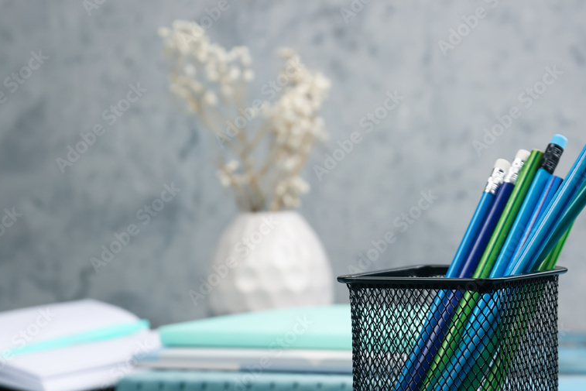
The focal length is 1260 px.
**Question:** What's the distance between the mint green notebook located at 267,330 and the blue pencil located at 434,323 (cm)? A rough figure will do. Return JSON.
**Answer:** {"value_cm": 23}

**Question:** What's the distance between the stack of notebook located at 251,361 and the white vase located at 269,265 (cm)? A rough figure will do. Return JSON.
**Answer:** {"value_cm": 17}

**Question:** What's the distance between pixel 361,365 and pixel 325,191 (cm)? A rough figure will do. Return JSON.
**Answer:** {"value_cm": 53}

